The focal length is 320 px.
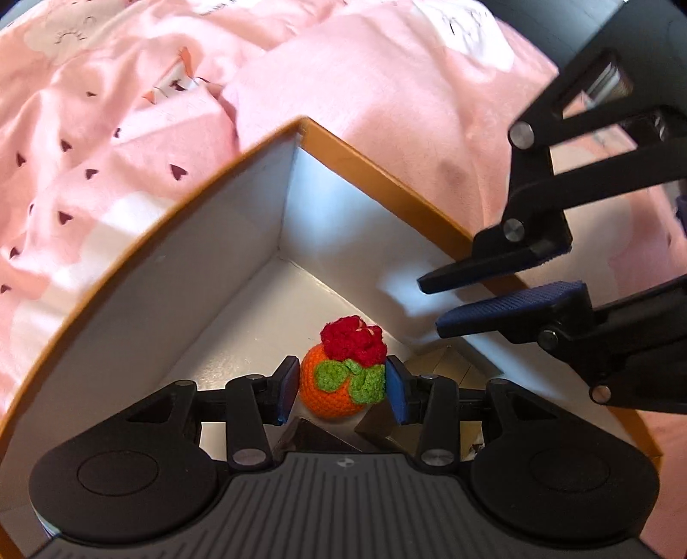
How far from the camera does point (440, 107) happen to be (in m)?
0.175

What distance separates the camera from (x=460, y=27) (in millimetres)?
295

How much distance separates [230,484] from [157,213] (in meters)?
0.172

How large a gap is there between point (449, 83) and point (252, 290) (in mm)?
200

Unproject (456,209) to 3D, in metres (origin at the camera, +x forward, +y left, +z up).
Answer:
(0.176, -0.066, 0.046)

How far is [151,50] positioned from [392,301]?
0.359m

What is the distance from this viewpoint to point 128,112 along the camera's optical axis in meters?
0.208

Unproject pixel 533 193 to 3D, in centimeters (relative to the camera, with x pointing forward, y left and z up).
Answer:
(7.8, -5.4, 2.7)

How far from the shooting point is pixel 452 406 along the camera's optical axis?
0.084 m

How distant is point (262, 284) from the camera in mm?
199

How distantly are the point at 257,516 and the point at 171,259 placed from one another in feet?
0.285

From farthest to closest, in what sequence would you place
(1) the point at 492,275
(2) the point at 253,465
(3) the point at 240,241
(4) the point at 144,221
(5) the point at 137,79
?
(5) the point at 137,79, (4) the point at 144,221, (3) the point at 240,241, (1) the point at 492,275, (2) the point at 253,465

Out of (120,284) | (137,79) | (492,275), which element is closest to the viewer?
(120,284)

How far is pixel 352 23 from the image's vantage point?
20.5 centimetres

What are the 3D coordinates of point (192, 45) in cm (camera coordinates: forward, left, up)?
(25.7, 17.4, 27.8)

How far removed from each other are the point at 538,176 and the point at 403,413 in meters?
0.091

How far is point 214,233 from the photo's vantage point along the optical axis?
0.115m

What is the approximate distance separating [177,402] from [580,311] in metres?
0.128

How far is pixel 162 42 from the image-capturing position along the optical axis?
241 millimetres

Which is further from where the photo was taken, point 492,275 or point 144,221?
point 144,221

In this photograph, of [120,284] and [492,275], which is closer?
[120,284]

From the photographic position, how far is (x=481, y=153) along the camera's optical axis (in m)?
0.188

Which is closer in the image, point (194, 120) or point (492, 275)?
point (492, 275)
